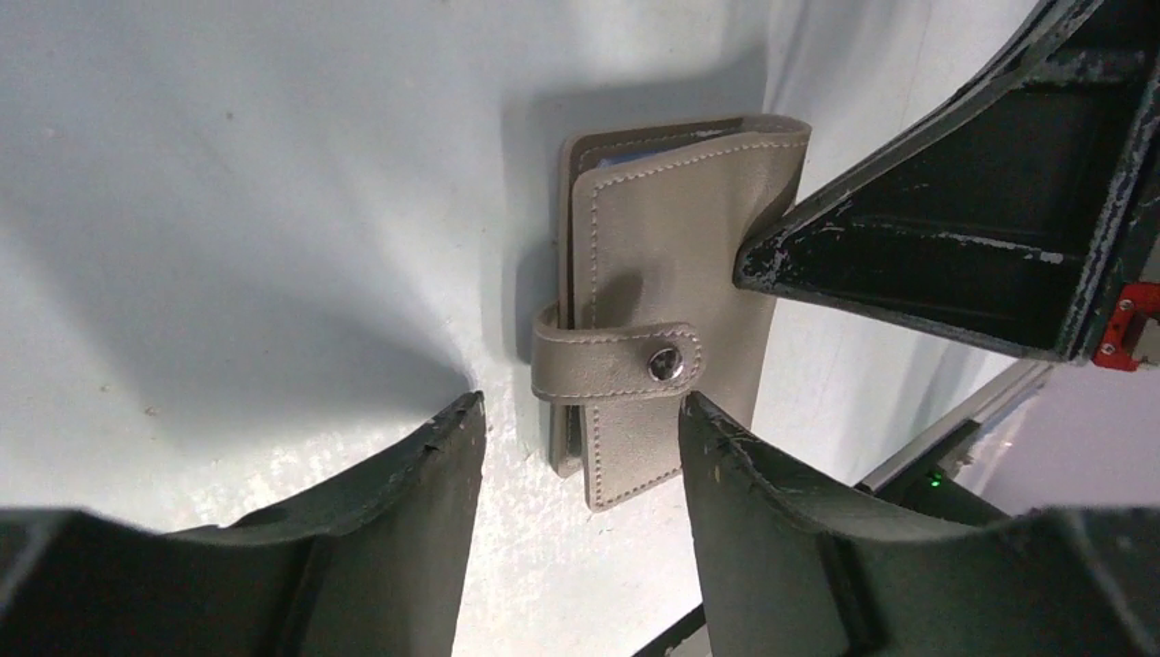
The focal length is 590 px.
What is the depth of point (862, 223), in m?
0.153
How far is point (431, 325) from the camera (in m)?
0.135
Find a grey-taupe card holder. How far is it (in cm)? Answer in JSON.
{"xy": [650, 331], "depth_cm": 14.8}
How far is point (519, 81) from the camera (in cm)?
12.0
